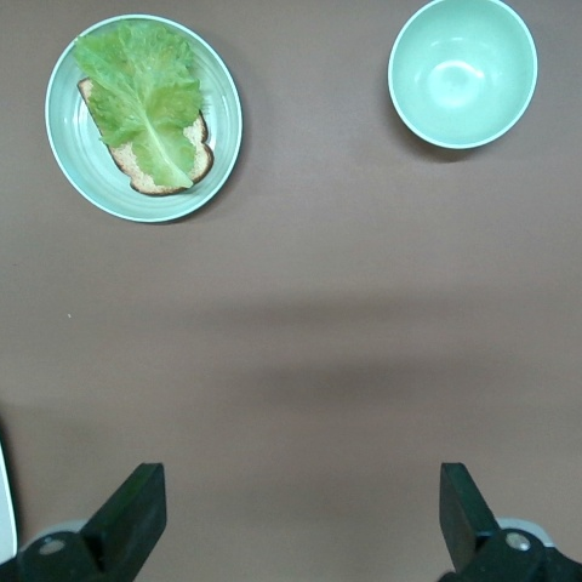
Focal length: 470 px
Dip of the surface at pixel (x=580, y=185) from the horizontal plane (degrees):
0
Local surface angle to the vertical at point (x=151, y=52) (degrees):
78
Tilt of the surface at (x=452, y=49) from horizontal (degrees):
22
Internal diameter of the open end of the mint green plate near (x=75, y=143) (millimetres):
190
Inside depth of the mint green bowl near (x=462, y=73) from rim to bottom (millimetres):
41
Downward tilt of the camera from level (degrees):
79
